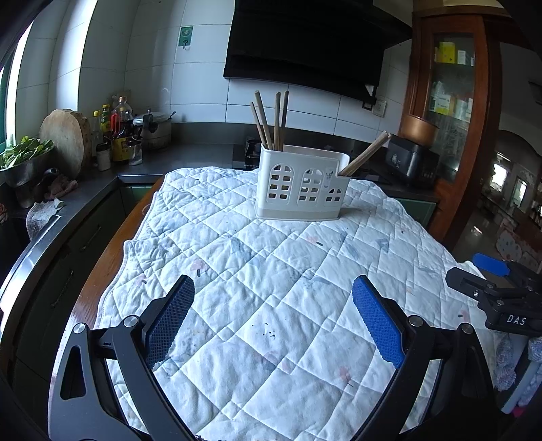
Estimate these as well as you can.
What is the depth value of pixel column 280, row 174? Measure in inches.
About 14.9 in.
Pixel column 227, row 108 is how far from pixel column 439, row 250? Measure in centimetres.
About 113.7 cm.
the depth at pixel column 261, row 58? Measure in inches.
About 32.4 in.
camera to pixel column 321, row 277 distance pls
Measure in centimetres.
About 30.2 cm.
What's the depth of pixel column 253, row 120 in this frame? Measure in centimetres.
About 107.2 cm.
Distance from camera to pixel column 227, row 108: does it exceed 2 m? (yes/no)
No.
